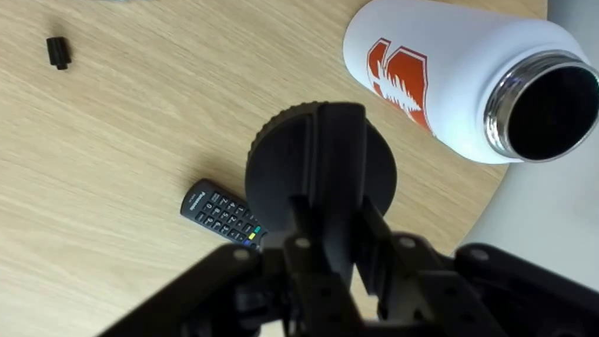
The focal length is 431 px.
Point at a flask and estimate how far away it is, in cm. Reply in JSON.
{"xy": [458, 70], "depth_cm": 25.3}
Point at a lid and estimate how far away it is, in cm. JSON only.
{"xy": [276, 171], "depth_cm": 18.1}
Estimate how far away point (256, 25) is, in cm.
41.2
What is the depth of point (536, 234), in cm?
49.2
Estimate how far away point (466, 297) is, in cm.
9.5
